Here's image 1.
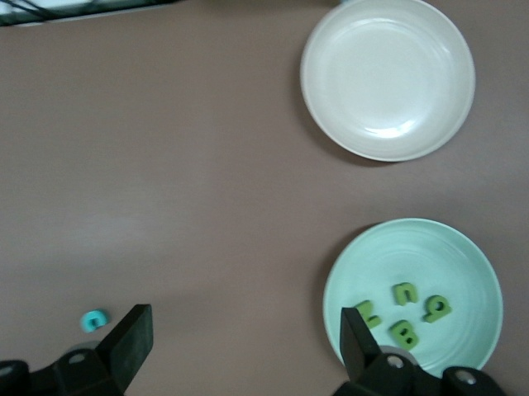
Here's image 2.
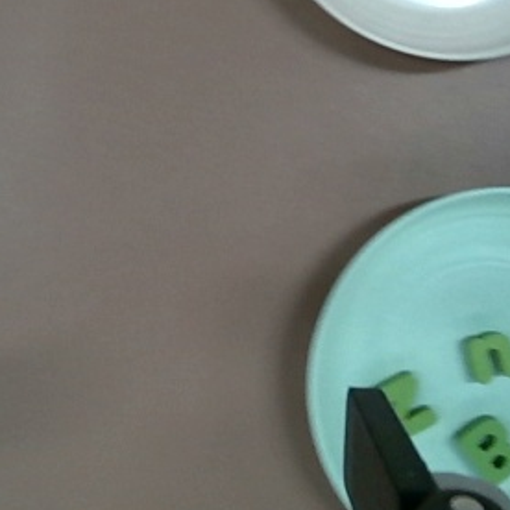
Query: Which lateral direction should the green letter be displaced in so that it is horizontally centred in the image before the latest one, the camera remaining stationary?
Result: left
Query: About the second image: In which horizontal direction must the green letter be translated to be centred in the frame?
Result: left
